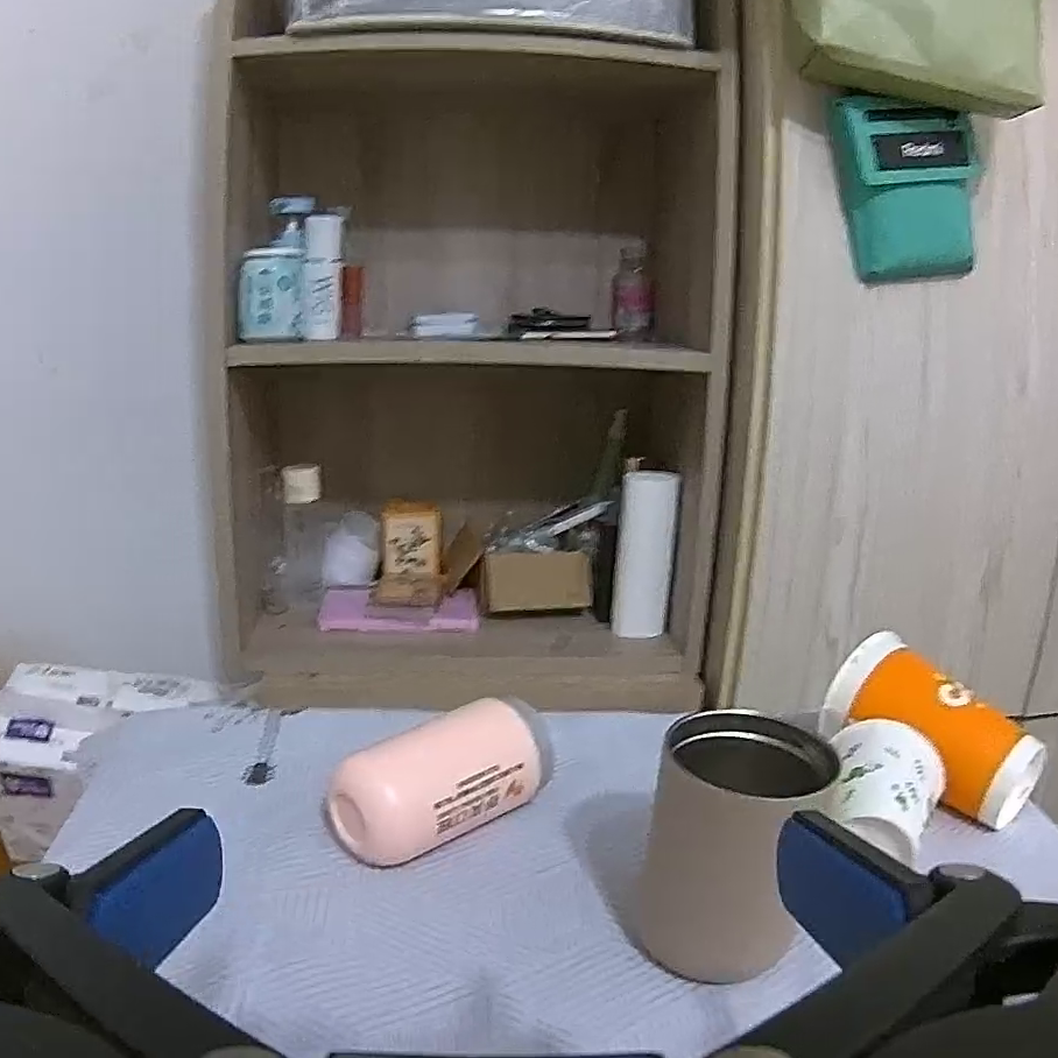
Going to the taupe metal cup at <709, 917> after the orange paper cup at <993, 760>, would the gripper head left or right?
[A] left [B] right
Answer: A
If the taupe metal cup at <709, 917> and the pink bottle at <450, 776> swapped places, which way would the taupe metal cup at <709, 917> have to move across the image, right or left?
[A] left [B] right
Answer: A
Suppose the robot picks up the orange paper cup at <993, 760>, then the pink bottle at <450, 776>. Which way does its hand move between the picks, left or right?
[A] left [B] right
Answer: A
